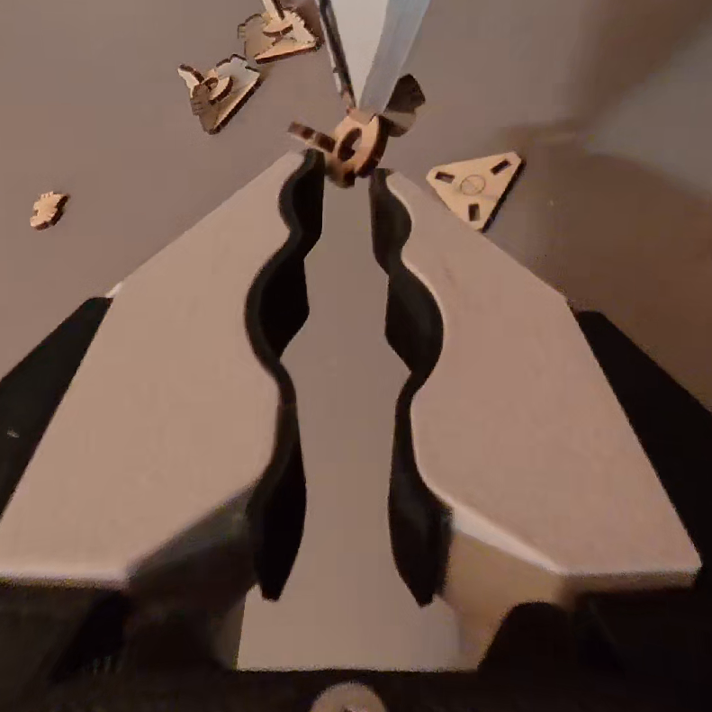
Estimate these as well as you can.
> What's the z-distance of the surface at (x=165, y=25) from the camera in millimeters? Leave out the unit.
315
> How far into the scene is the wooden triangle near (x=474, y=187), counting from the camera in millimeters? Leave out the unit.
214
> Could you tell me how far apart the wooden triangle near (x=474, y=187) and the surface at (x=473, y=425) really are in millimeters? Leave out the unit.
148
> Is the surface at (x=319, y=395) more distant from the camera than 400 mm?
no
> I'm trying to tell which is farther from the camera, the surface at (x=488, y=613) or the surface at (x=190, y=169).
surface at (x=190, y=169)
